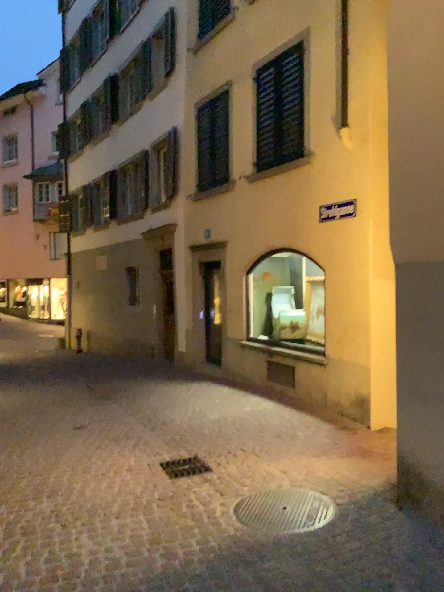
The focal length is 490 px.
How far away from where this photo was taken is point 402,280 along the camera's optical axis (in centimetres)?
334

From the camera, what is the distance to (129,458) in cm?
478

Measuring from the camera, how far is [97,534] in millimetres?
3174

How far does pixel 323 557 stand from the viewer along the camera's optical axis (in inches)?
111

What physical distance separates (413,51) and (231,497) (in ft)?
11.0

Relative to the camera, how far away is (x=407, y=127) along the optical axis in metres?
3.19

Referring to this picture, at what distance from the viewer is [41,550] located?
296 centimetres

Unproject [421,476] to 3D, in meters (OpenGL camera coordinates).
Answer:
(1.26, -1.18, -3.09)

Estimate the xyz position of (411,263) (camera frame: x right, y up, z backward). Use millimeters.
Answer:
(1285, 174, -3301)

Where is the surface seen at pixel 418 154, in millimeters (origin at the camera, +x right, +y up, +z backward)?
(1270, 865, -3148)

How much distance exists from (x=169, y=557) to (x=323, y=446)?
2.39m

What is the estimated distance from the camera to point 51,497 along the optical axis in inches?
150

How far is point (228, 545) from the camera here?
2996 millimetres

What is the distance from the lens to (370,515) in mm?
3285
